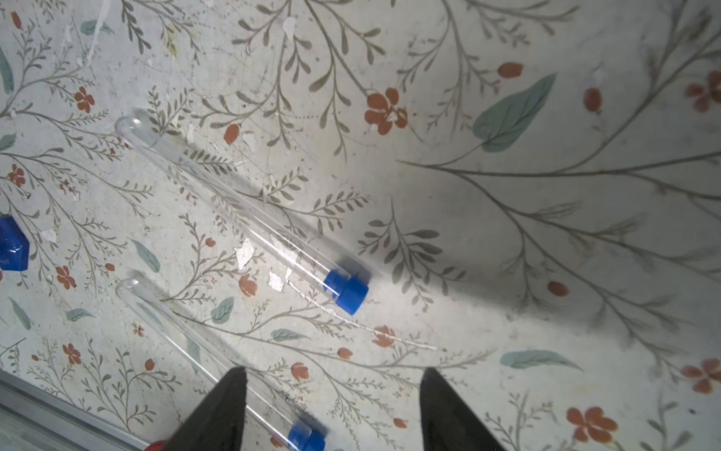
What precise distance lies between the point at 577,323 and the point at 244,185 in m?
0.168

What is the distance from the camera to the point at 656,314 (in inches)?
4.96

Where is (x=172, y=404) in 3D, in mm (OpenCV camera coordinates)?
(-137, 121, 193)

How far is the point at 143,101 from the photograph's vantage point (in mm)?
146

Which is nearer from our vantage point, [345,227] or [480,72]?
[480,72]

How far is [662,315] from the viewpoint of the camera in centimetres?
12.6

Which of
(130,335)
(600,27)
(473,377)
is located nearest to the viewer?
(600,27)

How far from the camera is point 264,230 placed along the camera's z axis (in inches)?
5.89

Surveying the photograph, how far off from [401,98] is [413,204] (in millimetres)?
44

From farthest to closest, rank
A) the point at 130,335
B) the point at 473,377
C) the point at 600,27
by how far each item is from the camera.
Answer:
the point at 130,335, the point at 473,377, the point at 600,27

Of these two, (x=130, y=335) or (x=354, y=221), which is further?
(x=130, y=335)

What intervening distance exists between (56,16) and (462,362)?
0.936 ft

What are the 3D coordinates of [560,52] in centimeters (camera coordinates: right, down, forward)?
(7.4, -6.0, 11.2)

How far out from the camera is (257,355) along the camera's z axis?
169mm

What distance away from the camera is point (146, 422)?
203 mm

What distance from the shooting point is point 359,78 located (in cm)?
12.5

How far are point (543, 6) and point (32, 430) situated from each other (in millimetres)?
474

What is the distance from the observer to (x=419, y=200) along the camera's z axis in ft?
0.433

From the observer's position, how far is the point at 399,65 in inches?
4.78

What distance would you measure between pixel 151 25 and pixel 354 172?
0.129 meters

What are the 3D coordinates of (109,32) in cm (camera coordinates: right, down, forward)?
(-13.8, -9.9, 14.1)

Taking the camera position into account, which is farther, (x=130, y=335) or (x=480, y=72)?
(x=130, y=335)

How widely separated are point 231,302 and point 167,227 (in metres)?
0.058
